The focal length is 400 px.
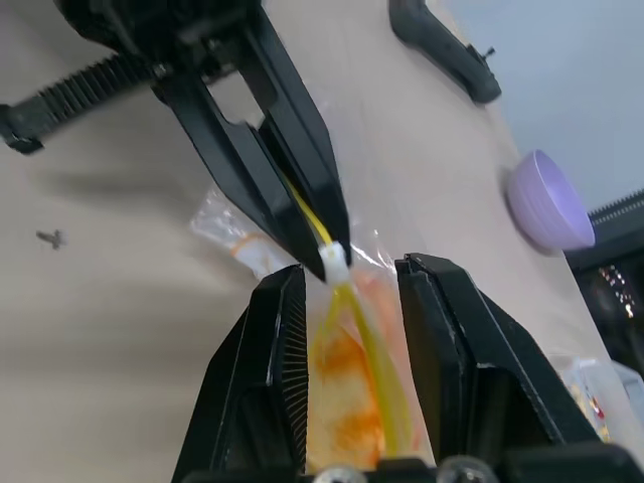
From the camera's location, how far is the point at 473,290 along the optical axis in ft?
0.236

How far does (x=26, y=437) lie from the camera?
0.382 ft

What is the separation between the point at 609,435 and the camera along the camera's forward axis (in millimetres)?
360

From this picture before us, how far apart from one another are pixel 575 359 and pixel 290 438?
44.0 cm

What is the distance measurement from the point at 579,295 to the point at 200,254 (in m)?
0.505

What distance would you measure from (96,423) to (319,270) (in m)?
0.089

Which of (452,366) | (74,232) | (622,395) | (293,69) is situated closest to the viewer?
(452,366)

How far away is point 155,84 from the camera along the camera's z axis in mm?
116

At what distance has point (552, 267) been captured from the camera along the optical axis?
1.573ft

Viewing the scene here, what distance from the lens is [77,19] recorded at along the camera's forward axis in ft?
0.404

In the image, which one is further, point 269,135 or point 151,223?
point 151,223

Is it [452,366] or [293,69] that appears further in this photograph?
[293,69]

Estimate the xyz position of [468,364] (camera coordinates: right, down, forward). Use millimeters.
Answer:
(24, 19, 62)

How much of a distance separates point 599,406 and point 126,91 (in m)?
0.456

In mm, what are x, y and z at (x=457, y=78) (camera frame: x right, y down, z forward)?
(192, -220, 538)

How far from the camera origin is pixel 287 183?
0.380 feet

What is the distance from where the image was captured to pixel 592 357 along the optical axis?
0.435m
